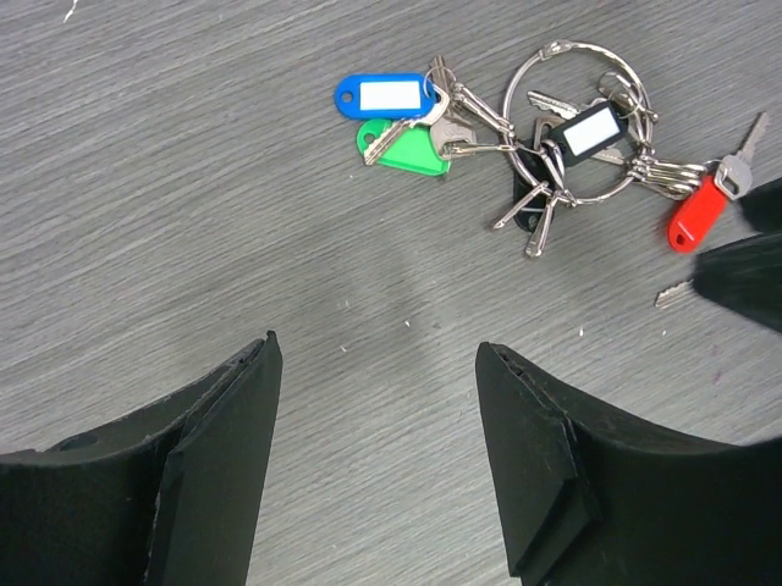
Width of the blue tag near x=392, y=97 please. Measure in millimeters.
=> Maybe 21 mm.
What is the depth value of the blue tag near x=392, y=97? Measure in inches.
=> 9.1 in or so.
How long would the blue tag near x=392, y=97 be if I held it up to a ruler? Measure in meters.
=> Roughly 0.048 m at its longest.
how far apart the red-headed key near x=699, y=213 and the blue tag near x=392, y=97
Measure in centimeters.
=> They're about 17.5 cm apart.
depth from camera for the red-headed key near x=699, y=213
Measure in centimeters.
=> Roughly 25.6 cm.
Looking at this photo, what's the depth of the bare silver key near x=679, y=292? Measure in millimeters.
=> Approximately 261 mm.
